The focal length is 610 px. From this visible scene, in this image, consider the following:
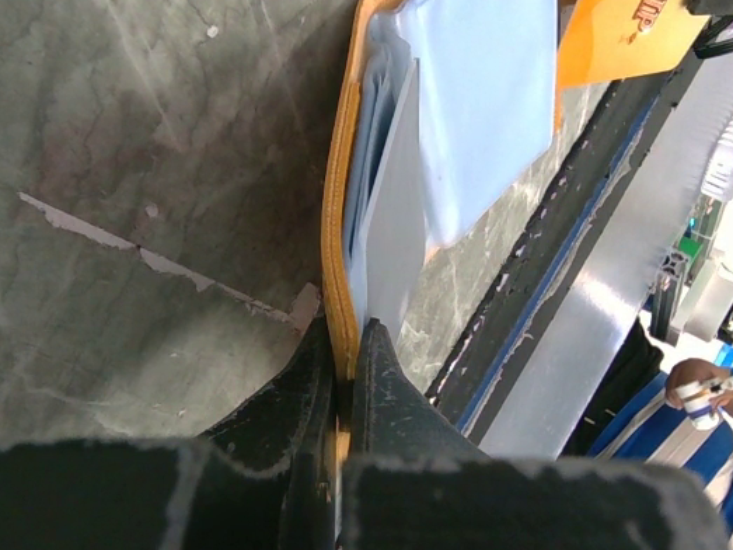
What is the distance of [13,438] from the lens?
0.120 meters

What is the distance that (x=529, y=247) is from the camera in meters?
0.310

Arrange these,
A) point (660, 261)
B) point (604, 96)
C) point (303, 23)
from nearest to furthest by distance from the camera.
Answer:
point (303, 23), point (604, 96), point (660, 261)

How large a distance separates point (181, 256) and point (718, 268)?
105.4cm

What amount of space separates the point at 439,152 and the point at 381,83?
0.043 m

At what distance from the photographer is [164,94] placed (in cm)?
11.1

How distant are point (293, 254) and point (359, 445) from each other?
90 millimetres

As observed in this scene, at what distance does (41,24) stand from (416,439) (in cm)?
8.1

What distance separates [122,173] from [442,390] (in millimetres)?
224

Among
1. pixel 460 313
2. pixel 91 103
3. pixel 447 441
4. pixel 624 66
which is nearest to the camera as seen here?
pixel 447 441

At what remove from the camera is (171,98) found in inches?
4.43

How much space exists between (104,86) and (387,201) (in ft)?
0.204

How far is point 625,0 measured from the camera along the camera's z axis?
0.183 metres

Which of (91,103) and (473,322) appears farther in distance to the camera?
(473,322)

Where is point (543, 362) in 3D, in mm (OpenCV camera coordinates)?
(132, 65, 448)

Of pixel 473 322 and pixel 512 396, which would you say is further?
pixel 512 396

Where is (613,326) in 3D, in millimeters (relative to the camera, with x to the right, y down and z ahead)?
(264, 55, 642)

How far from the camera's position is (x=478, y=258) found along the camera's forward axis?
0.264m

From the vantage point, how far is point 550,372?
0.483 metres

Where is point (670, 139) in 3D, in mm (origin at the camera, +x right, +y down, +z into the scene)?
(237, -105, 462)

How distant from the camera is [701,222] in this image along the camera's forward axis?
2.725 feet

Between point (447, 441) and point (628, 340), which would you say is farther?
point (628, 340)

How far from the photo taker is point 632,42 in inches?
7.74
